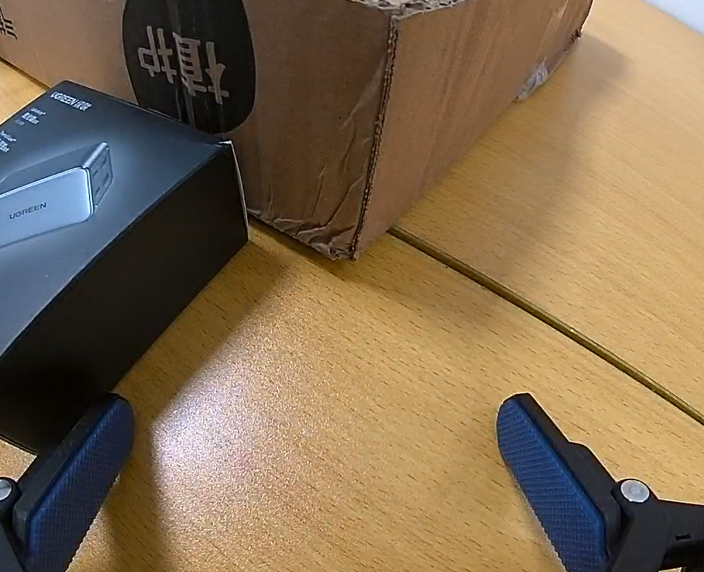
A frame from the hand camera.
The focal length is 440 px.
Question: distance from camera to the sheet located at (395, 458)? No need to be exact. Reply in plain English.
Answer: I don't see the sheet anywhere in the frame.

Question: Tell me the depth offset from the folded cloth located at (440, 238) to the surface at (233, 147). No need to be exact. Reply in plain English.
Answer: There isn't a folded cloth in this view.

